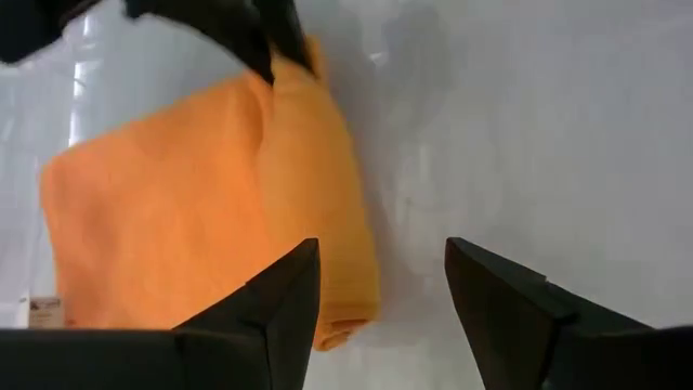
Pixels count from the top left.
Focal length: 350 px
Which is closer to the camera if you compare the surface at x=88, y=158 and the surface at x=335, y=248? The surface at x=335, y=248.
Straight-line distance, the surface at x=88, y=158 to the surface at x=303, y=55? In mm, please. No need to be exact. 169 mm.
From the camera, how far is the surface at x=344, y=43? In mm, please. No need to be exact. 202 mm.
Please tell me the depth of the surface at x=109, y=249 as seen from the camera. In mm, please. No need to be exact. 215 mm.
